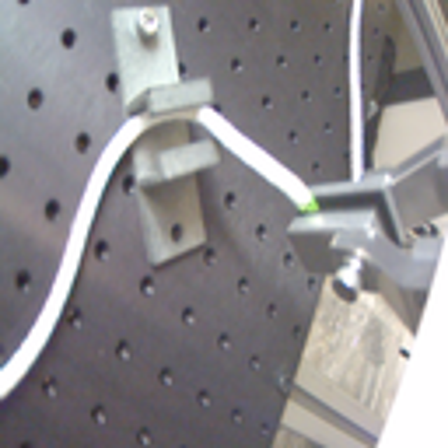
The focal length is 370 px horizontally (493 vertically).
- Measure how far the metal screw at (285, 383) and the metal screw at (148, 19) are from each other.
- 6.7 inches
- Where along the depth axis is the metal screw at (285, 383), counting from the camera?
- 8.4 inches
